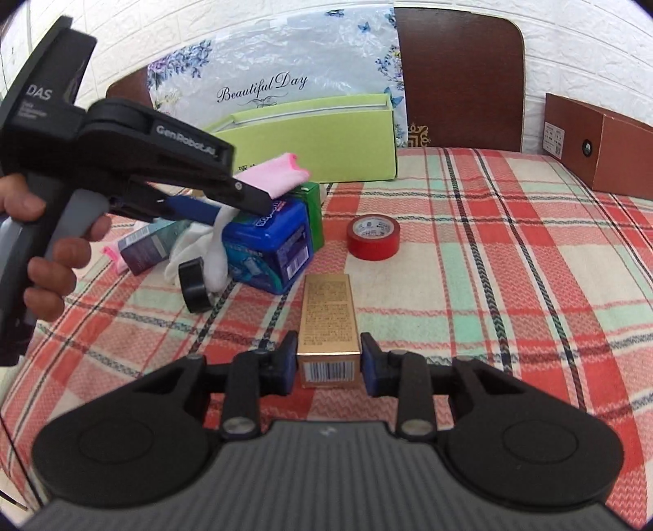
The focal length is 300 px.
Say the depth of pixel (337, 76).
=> 42.1 cm.
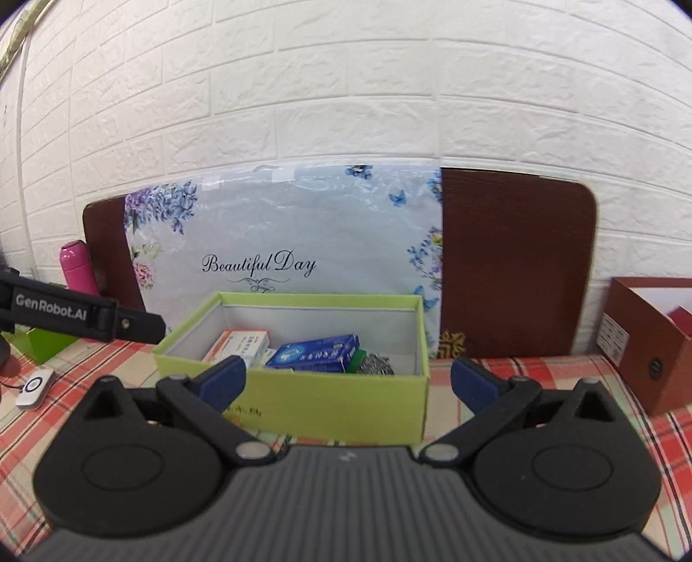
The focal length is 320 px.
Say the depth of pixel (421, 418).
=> 25.9 cm.
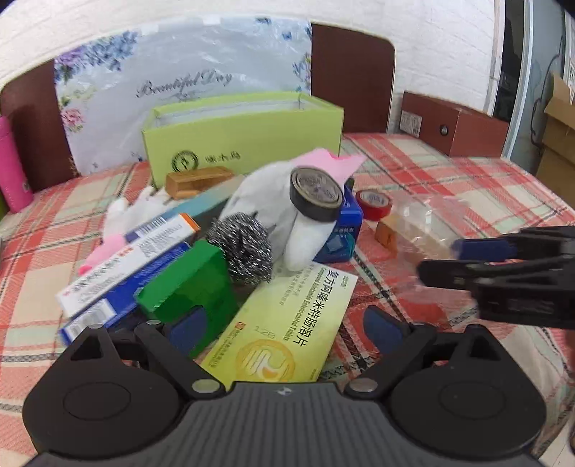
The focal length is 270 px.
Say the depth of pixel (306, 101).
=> 43.8 cm.
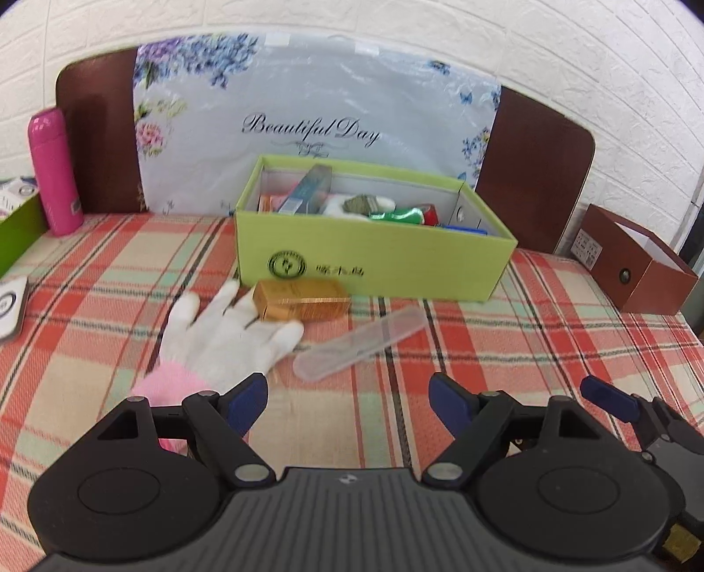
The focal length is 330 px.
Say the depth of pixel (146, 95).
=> 30.1 cm.
